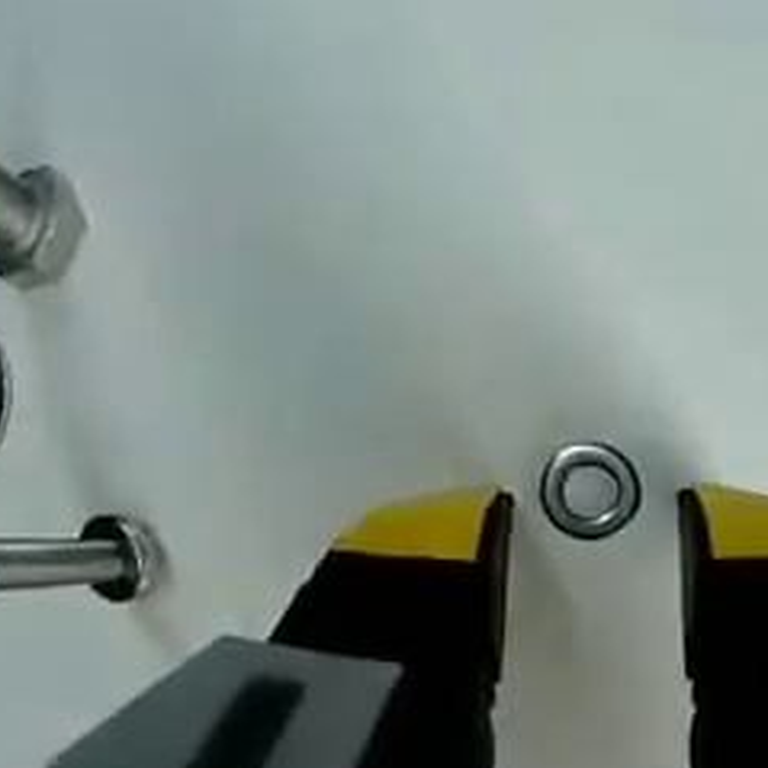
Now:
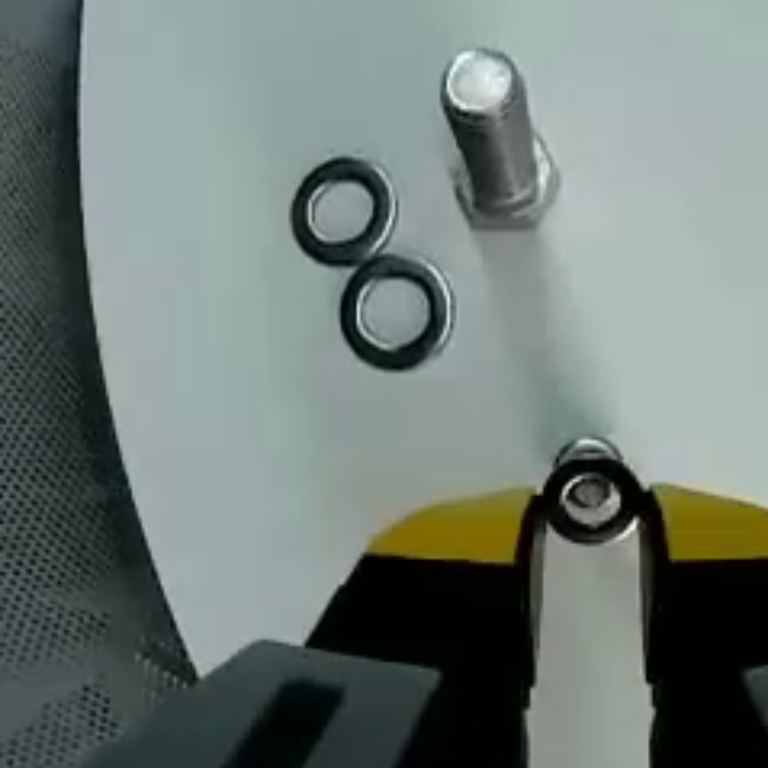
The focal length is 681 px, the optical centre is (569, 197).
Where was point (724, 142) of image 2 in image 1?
[260, 122]
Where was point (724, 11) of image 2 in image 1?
out of view
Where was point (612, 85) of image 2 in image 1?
[149, 94]
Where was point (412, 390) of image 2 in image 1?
out of view
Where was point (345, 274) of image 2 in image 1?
out of view
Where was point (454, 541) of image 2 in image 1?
on the gripper
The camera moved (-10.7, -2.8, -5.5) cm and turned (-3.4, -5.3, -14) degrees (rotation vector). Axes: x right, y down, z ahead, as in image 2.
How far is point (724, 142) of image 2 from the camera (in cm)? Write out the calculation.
Same point in image 1: (260, 122)
Lens distortion: too large to triangulate
Estimated depth: about 22.0 cm
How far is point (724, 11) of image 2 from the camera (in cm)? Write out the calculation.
Same point in image 1: out of view, so can't triangulate
Estimated depth: about 23.8 cm
